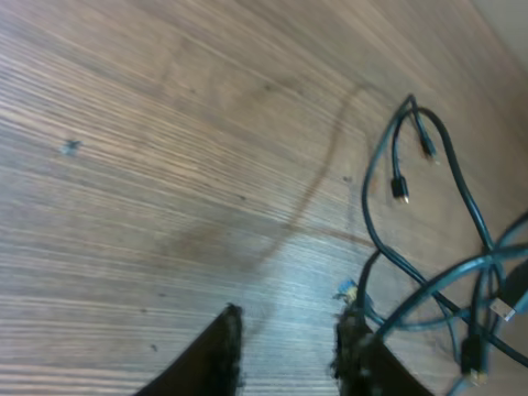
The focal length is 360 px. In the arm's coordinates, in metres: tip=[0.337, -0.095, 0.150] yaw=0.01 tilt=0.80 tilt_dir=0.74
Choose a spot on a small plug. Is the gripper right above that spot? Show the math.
Small plug: pixel (398, 185)
Spot straight below the gripper: (135, 258)
Gap right in the image: about 0.269 m
Gap up in the image: about 0.061 m
Image right, in the arm's axes = (cos(yaw), sin(yaw)) = (cos(0.01), sin(0.01)) = (1.000, 0.010)
Image up, in the arm's axes = (-sin(yaw), cos(yaw)) = (-0.010, 1.000)
Move = gap right * image right + gap up * image up = 0.269 * (1.000, 0.010) + 0.061 * (-0.010, 1.000) = (0.268, 0.064) m
Goal = tip + move = (0.337, -0.095) + (0.268, 0.064) = (0.605, -0.031) m
Length of the move = sqrt(0.268^2 + 0.064^2) = 0.276 m
Lined up (within 0.02 m)? 0.276 >= 0.02, so no
